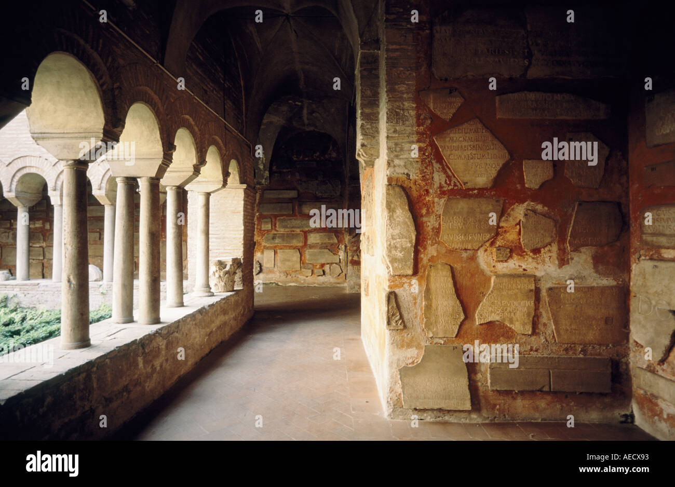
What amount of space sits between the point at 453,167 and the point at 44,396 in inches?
149

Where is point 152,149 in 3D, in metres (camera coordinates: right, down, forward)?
(-2.28, -1.17, 4.59)

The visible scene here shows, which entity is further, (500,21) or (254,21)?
(254,21)

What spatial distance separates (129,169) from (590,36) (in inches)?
206

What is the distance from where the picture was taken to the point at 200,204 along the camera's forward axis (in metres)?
6.82

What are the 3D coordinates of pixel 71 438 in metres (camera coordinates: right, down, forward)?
(-2.00, 1.47, 2.79)

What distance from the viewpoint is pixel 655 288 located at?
130 inches

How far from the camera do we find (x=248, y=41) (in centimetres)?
695

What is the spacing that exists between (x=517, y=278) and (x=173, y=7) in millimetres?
4982

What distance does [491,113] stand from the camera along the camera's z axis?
3648 millimetres

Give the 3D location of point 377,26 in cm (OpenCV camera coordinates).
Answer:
(44, -240, 410)

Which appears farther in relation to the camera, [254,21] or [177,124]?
[254,21]

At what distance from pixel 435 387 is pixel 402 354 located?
1.41 feet

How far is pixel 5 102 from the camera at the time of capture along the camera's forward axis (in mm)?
2418

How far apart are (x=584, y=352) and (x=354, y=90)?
596 centimetres

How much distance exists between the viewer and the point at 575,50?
143 inches

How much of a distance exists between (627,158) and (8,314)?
8.61 meters

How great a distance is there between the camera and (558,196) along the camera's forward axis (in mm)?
3633

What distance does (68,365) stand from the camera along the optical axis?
2.93 metres

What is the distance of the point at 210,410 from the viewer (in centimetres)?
369

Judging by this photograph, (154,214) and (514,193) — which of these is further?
(154,214)
